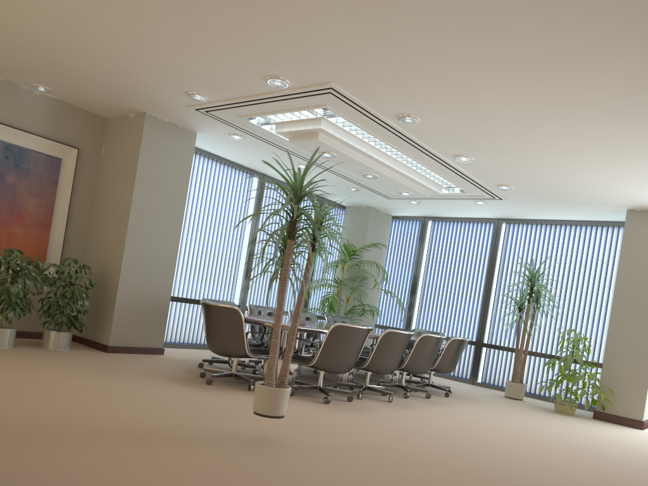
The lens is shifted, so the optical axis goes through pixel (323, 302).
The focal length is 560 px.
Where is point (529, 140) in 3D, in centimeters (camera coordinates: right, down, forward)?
(215, -169, 584)

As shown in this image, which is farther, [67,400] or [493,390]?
[493,390]

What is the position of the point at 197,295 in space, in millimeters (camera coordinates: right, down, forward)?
(-2003, -104, 8854)

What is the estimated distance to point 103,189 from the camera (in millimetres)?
7405

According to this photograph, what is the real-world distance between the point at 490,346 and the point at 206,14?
753 centimetres

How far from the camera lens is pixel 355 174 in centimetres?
851

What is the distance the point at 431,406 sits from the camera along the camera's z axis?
674 centimetres

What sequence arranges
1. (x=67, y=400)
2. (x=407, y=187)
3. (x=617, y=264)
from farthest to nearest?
(x=617, y=264), (x=407, y=187), (x=67, y=400)

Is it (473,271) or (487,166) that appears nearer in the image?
(487,166)

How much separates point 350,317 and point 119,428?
7.48 meters

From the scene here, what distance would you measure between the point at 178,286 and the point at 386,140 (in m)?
3.95

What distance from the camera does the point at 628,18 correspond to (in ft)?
11.2

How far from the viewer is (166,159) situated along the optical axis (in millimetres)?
7253

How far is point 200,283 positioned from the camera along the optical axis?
8.87 meters

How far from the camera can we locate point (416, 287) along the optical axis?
11.0 m

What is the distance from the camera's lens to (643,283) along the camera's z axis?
7.78m

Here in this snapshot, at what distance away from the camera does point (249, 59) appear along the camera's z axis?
4905mm

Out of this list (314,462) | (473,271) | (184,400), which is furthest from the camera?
(473,271)

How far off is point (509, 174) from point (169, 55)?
4.38 m

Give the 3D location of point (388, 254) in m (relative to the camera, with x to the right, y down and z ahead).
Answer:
(1.34, -1.01, 11.68)

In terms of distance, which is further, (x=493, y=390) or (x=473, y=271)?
(x=473, y=271)

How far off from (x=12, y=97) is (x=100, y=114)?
107 centimetres

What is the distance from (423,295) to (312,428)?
22.7ft
